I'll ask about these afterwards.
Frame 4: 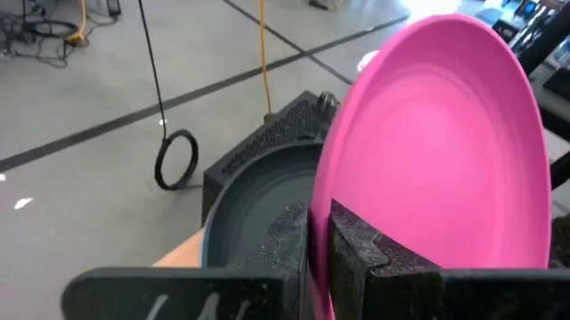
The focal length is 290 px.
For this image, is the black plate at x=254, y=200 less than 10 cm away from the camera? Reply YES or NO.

NO

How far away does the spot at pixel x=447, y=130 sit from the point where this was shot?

16 cm

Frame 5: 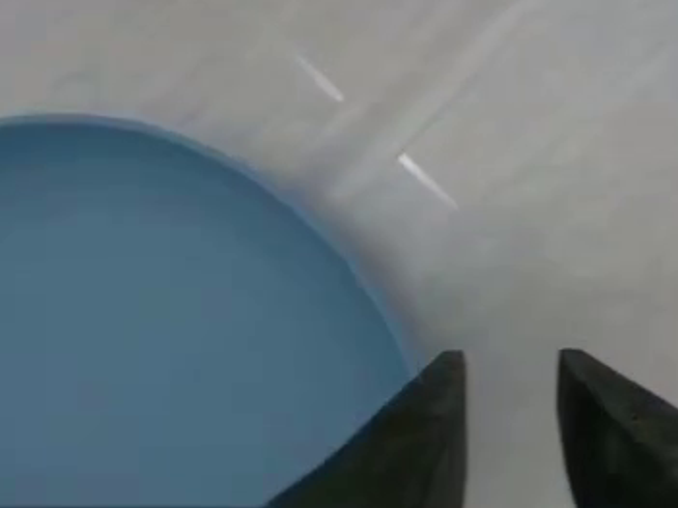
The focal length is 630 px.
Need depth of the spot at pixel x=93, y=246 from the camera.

19 cm

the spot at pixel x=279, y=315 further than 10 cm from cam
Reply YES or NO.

YES

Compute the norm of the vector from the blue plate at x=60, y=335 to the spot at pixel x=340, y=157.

10 cm

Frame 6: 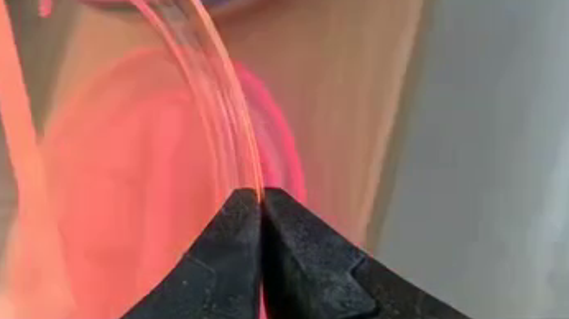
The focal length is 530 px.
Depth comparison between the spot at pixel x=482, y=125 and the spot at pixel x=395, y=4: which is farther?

the spot at pixel x=482, y=125

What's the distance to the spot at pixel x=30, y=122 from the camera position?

16 cm

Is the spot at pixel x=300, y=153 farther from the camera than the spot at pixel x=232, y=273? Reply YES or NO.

YES

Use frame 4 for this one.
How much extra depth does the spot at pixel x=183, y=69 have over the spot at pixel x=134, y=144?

47 cm

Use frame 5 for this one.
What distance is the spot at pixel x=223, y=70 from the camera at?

19 cm

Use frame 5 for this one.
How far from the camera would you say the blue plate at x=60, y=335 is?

20 cm

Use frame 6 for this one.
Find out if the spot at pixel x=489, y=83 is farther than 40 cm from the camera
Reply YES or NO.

NO

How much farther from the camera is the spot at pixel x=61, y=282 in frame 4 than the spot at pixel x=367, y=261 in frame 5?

75 cm

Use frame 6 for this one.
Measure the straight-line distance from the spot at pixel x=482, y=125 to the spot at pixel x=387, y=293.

25 cm

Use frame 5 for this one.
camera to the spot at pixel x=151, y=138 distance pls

19 cm

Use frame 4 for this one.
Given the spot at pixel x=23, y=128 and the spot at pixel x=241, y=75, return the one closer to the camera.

the spot at pixel x=23, y=128

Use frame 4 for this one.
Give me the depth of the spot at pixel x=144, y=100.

155 cm

